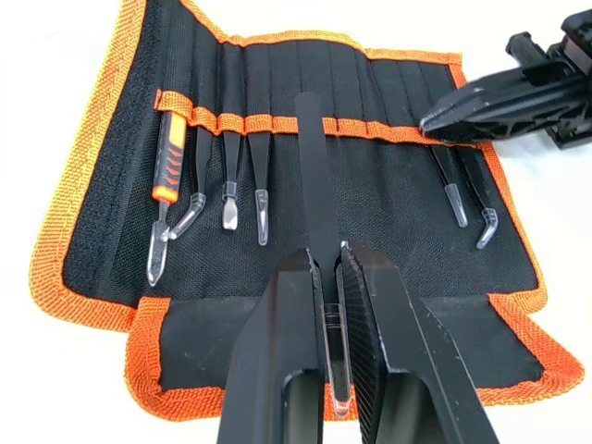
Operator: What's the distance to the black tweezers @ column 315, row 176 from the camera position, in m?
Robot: 0.112 m
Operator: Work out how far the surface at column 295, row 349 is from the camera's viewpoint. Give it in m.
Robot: 0.061 m
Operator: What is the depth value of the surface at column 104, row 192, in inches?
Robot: 5.8 in
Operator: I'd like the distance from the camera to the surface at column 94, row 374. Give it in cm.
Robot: 12.8 cm
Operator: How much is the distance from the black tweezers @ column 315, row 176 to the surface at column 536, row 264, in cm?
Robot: 13.4 cm
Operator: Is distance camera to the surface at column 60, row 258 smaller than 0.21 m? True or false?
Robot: true
